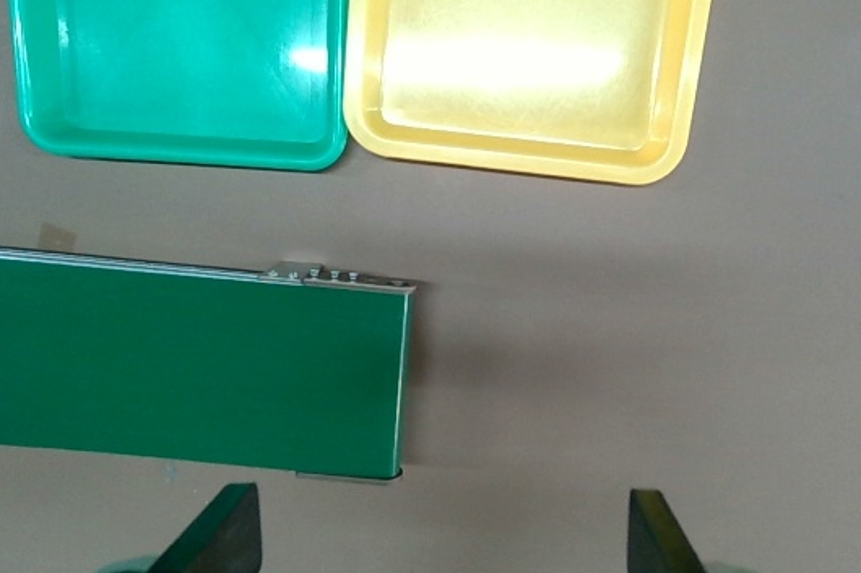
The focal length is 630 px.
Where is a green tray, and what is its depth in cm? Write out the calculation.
Position in the image: (179, 8)
Edge pixels: (12, 26), (343, 26)
Size in the image = 343 - 12 = 331 px
Physical size ≈ 24.7 cm
Distance from the camera = focal length * physical size / size in the image = 630 * 24.7 / 331 = 47.0 cm
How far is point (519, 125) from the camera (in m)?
0.505
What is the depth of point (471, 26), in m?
0.490
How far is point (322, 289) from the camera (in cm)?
46.2
